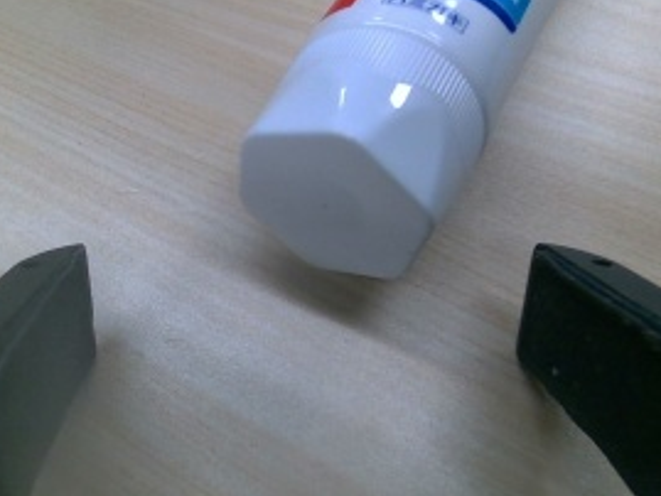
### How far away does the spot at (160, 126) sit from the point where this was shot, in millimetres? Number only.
128

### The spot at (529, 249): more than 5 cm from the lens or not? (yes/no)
yes

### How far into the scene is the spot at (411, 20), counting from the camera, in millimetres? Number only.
90

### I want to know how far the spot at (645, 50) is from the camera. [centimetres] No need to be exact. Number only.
15

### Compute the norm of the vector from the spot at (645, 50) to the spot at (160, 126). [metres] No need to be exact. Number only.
0.13

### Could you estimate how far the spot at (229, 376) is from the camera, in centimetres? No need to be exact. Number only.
10

